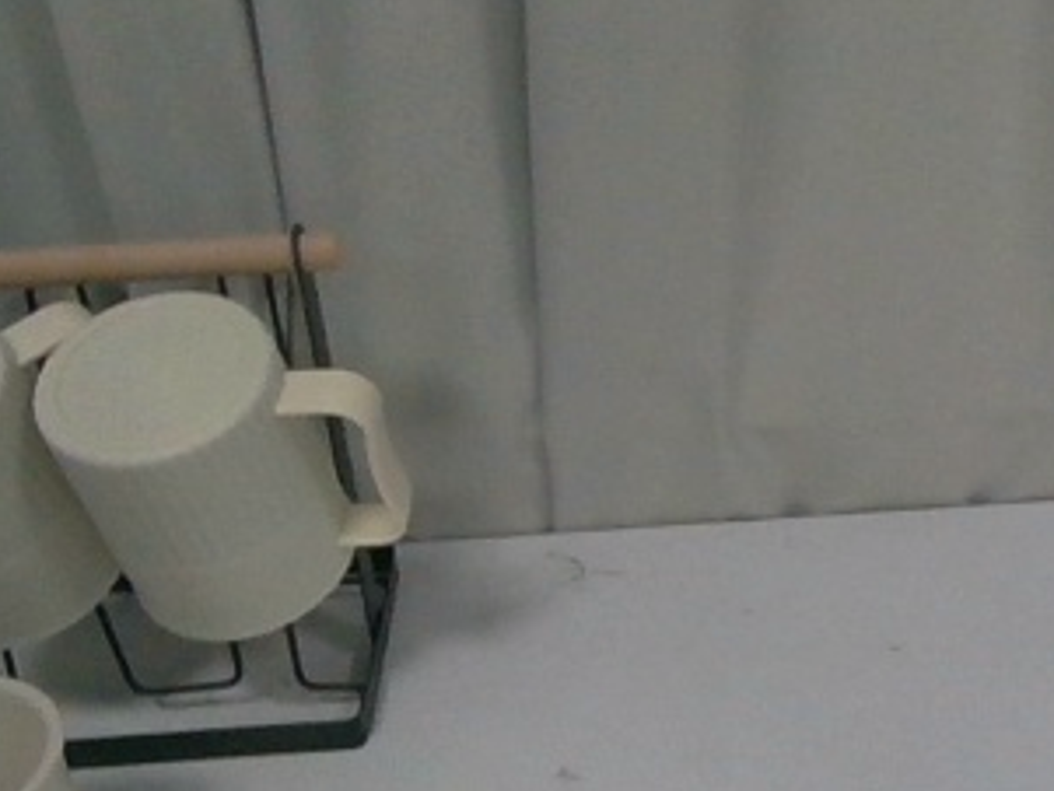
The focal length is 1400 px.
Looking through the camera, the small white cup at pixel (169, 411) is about 0.429 m away.
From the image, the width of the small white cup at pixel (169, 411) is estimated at 0.092 m.
